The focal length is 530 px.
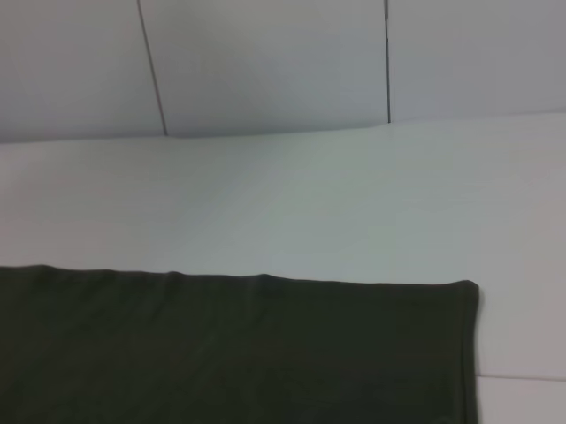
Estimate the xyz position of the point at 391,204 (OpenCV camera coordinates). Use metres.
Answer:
(0.110, -0.011, 0.573)

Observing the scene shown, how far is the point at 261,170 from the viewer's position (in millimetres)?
728

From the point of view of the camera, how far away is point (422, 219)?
0.53m

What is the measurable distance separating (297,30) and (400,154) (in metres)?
0.26

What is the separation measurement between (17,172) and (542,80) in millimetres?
805

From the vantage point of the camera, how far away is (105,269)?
0.50 meters

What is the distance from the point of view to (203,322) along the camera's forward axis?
15.89 inches

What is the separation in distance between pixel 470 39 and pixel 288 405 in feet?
2.10

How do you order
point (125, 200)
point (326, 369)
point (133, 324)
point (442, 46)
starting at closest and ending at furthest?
point (326, 369) → point (133, 324) → point (125, 200) → point (442, 46)

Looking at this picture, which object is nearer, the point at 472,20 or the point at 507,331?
the point at 507,331

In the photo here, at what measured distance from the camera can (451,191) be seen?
0.59 metres

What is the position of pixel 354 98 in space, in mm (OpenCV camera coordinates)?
(104, -183, 843)

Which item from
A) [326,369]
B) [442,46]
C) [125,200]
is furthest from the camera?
[442,46]

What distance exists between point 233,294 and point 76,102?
27.43 inches

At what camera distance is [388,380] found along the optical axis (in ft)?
1.06

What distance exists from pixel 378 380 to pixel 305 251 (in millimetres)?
185

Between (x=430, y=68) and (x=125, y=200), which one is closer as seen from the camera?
(x=125, y=200)

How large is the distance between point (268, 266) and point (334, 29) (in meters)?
0.47

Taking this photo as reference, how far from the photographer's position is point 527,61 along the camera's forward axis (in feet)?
2.53

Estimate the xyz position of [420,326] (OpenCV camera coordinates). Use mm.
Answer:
(91, 77, 369)

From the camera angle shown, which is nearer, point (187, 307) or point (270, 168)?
point (187, 307)

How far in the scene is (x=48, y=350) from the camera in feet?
1.29

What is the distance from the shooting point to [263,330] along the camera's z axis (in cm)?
38.5
